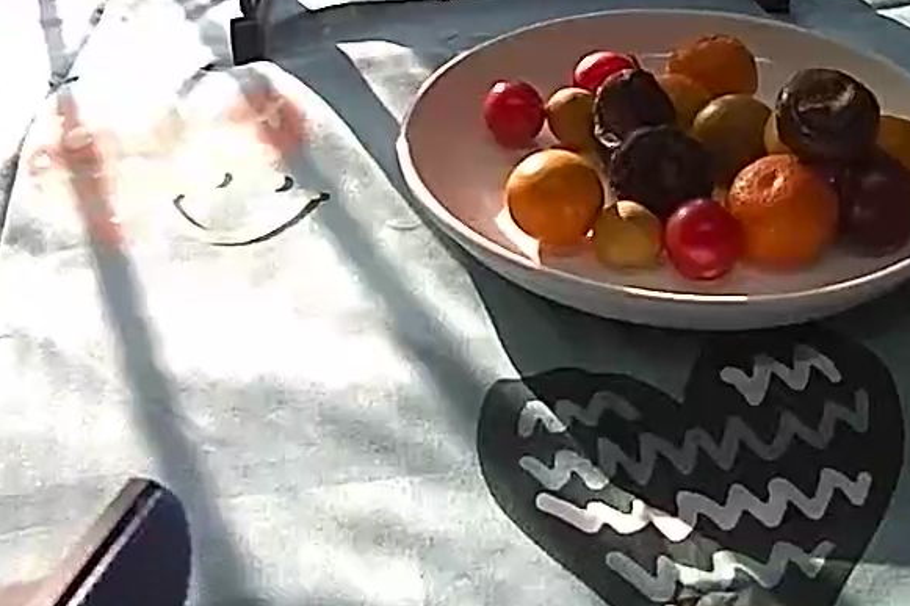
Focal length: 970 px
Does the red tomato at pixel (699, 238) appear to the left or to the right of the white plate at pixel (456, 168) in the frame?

right

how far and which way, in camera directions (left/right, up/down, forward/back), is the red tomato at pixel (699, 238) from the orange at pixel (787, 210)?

left 35 mm, then down 11 mm, then back 5 mm

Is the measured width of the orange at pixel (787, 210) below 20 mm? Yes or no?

no

